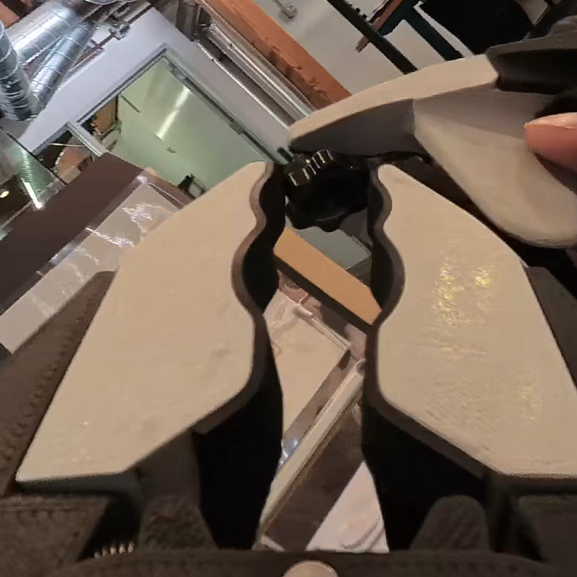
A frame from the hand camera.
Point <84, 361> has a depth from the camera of 81 mm.
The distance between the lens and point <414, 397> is 74 mm.
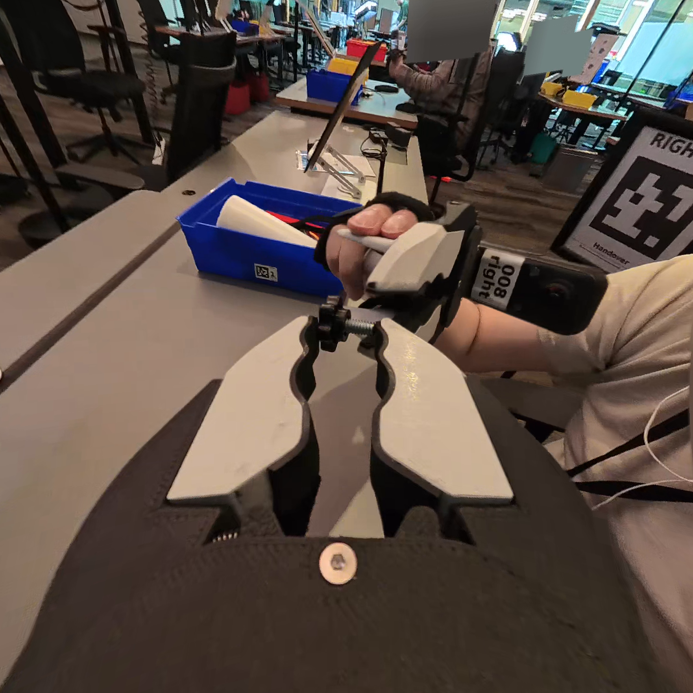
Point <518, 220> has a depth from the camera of 2840 mm.
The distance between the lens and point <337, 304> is 134 mm.
